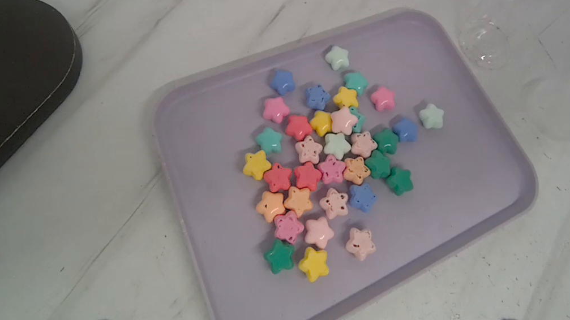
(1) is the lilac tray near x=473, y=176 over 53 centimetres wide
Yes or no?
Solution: no
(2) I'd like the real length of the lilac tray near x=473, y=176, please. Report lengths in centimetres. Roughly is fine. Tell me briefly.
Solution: Probably 31 centimetres.
